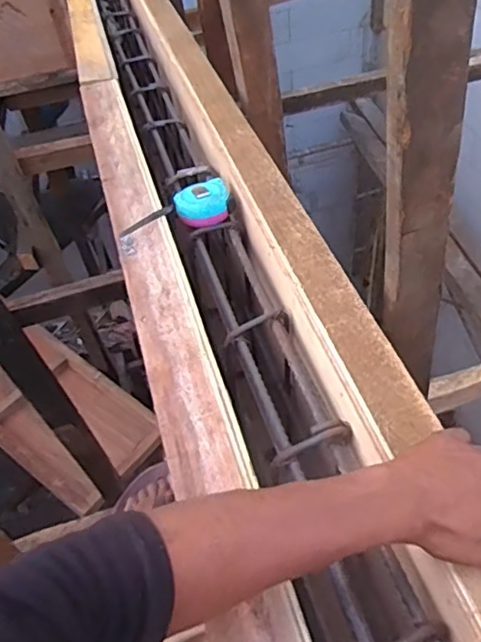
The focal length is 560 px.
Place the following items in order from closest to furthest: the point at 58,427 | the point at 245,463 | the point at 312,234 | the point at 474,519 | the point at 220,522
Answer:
the point at 220,522 → the point at 474,519 → the point at 245,463 → the point at 312,234 → the point at 58,427

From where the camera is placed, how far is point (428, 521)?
1.373 ft

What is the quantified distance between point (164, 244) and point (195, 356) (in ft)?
0.58

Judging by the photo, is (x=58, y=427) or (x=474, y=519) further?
(x=58, y=427)

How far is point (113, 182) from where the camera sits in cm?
79.4

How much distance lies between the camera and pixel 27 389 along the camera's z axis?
53.04 inches

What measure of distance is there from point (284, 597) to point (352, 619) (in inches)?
2.69

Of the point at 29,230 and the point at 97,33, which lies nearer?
the point at 97,33

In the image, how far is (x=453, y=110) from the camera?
1.487 feet

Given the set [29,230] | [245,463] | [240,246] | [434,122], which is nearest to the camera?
[434,122]

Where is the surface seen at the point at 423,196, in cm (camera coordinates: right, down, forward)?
(17.7, -12.1, 51.9)

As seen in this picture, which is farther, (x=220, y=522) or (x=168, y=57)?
(x=168, y=57)

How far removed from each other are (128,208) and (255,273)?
0.20m

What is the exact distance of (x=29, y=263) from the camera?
70.40 inches

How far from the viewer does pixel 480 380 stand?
0.92 meters

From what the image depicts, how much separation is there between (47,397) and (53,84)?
1019 mm

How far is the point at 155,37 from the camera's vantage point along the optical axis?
111.3 cm

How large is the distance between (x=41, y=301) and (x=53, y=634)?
98.0cm

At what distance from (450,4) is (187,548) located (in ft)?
1.35

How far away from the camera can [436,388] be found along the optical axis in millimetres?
911

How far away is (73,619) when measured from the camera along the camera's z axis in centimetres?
32.5

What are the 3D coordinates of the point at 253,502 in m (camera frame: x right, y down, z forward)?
(0.010, 0.117, 0.396)

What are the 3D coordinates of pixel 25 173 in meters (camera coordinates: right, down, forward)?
(-0.618, -0.433, 1.625)
